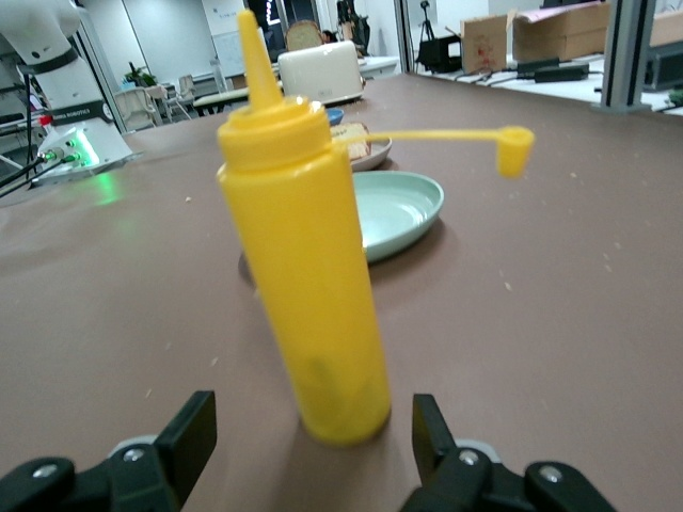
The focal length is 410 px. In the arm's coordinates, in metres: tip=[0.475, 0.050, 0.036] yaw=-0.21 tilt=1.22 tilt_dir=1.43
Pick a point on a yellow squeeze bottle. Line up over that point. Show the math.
Yellow squeeze bottle: pixel (303, 277)
Where the gripper would land: (337, 472)
Offset right in the picture ≈ 0.008 m, ignoring height (the point only appears left of the landing spot because of the viewpoint)
Offset up in the picture ≈ 0.007 m
Picture right, in the arm's axes = (cos(yaw), sin(yaw)) = (cos(-0.21), sin(-0.21)) = (0.978, -0.208)
Picture up, in the arm's axes = (-sin(yaw), cos(yaw)) = (0.208, 0.978)
Move = offset right × picture right + offset up × picture up = 0.008 × (0.978, -0.208) + 0.007 × (0.208, 0.978) = (0.009, 0.005) m
Goal = tip + move = (0.475, 0.050) + (0.009, 0.005) = (0.484, 0.055) m
Length of the move = √(0.009² + 0.005²) = 0.010 m
Lined up before the move (within 0.02 m)? 0.010 < 0.02, so yes
